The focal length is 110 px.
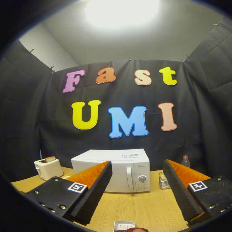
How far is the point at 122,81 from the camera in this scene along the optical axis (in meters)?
1.034

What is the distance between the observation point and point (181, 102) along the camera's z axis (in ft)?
2.848

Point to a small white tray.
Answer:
[124, 226]

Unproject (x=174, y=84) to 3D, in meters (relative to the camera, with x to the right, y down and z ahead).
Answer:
(0.600, -0.398, 0.941)

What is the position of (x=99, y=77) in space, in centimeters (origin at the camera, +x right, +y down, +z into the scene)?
(-19.9, -48.8, 110.2)

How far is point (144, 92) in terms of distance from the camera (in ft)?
3.189

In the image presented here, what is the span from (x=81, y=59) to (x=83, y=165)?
2.999 metres

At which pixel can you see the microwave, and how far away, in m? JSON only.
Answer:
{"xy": [116, 170], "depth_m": 0.423}

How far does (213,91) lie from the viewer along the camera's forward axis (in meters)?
0.501

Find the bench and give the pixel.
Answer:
(142, 206)

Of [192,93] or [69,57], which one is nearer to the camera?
[192,93]

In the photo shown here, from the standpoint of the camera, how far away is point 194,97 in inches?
30.63

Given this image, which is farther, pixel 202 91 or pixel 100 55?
pixel 100 55

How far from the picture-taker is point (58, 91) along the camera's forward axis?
3.681ft

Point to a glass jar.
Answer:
(164, 181)

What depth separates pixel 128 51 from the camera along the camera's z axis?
2091 millimetres

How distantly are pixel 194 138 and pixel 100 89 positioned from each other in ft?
3.466

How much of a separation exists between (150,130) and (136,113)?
212 mm

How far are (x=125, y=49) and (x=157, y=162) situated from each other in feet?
8.656

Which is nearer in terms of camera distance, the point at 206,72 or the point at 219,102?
the point at 219,102

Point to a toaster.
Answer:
(47, 168)

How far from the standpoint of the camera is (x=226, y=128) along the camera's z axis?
1.260 feet
